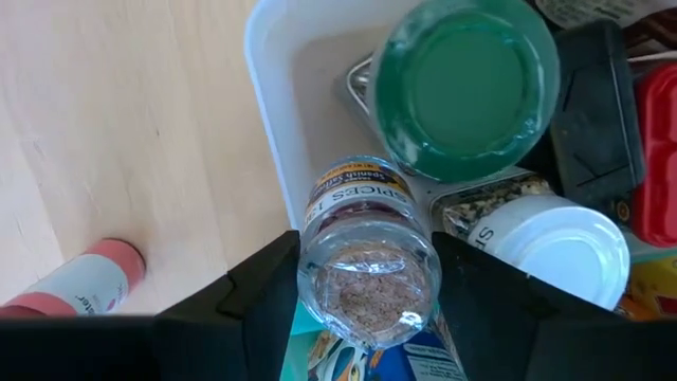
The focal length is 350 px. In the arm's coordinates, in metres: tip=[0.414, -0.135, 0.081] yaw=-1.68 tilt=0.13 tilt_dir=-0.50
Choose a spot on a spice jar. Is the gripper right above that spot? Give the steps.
Spice jar: pixel (370, 273)
Spot straight below the gripper: (370, 246)
Error right in the image ≈ -0.003 m
Error up in the image ≈ 0.003 m
Image right, in the arm's axes = (cos(yaw), sin(yaw)) = (cos(-1.68), sin(-1.68)) = (-0.109, -0.994)
Image up, in the arm's axes = (-sin(yaw), cos(yaw)) = (0.994, -0.109)
Move = error right × image right + error up × image up = -0.003 × (-0.109, -0.994) + 0.003 × (0.994, -0.109) = (0.003, 0.003) m
New position = tip + move = (0.414, -0.135) + (0.003, 0.003) = (0.417, -0.132) m
Distance to move = √(0.003² + 0.003²) = 0.004 m
Lined up (within 0.02 m)? 0.004 < 0.02, so yes
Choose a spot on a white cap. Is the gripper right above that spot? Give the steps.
White cap: pixel (555, 238)
Spot straight below the gripper: (370, 246)
Error right in the image ≈ 0.048 m
Error up in the image ≈ 0.008 m
Image right, in the arm's axes = (cos(yaw), sin(yaw)) = (cos(-1.68), sin(-1.68)) = (-0.109, -0.994)
Image up, in the arm's axes = (-sin(yaw), cos(yaw)) = (0.994, -0.109)
Move = error right × image right + error up × image up = 0.048 × (-0.109, -0.994) + 0.008 × (0.994, -0.109) = (0.003, -0.049) m
New position = tip + move = (0.414, -0.135) + (0.003, -0.049) = (0.417, -0.184) m
Distance to move = √(0.003² + (-0.049)²) = 0.049 m
Lined up (within 0.02 m)? 0.049 ≥ 0.02, so no
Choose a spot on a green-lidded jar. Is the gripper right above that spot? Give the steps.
Green-lidded jar: pixel (463, 86)
Spot straight below the gripper: (370, 246)
Error right in the image ≈ 0.019 m
Error up in the image ≈ 0.048 m
Image right, in the arm's axes = (cos(yaw), sin(yaw)) = (cos(-1.68), sin(-1.68)) = (-0.109, -0.994)
Image up, in the arm's axes = (-sin(yaw), cos(yaw)) = (0.994, -0.109)
Move = error right × image right + error up × image up = 0.019 × (-0.109, -0.994) + 0.048 × (0.994, -0.109) = (0.046, -0.024) m
New position = tip + move = (0.414, -0.135) + (0.046, -0.024) = (0.460, -0.159) m
Distance to move = √(0.046² + (-0.024)²) = 0.052 m
Lined up (within 0.02 m)? 0.052 ≥ 0.02, so no
